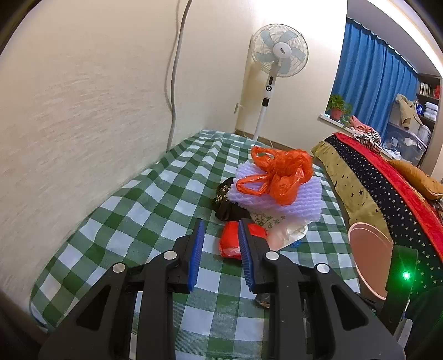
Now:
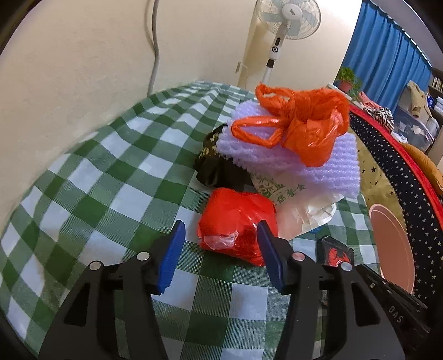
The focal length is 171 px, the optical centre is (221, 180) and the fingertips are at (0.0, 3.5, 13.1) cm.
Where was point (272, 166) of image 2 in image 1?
[261, 206]
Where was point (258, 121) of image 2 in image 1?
[252, 179]
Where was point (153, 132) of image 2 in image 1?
[179, 183]
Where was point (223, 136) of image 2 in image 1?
[231, 190]
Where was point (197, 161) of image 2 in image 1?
[215, 205]
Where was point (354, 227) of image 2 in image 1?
[331, 241]
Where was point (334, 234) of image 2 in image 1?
[312, 248]
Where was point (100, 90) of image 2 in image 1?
[136, 148]
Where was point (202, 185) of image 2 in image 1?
[219, 220]
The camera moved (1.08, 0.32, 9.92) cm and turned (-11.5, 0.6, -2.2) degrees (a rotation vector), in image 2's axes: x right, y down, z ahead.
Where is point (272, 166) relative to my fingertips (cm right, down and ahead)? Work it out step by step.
In image 1: (261, 206)
Lens distortion: too large to triangulate
Estimated depth ≈ 14.2 cm
Right of the camera = (x - centre x) * depth / focal length = (272 - 221) * 14.2 / 171 = 4.2 cm
Down from the camera = (y - centre y) * depth / focal length = (166 - 180) * 14.2 / 171 = -1.2 cm
From the fingertips = (right, down, depth) - fingertips = (4.2, -1.2, 14.2) - (0.0, 3.5, 13.1) = (4.2, -4.7, 1.1) cm
Between the fingers? no
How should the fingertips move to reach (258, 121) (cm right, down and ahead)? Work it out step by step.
In image 1: (252, 179)
Lens distortion: too large to triangulate
Estimated depth ≈ 14.4 cm
Right of the camera ≈ 3.3 cm
Down from the camera ≈ -5.3 cm
From the fingertips = (right, down, depth) - fingertips = (3.3, -5.3, 14.4) - (0.0, 3.5, 13.1) = (3.3, -8.8, 1.3) cm
Between the fingers? no
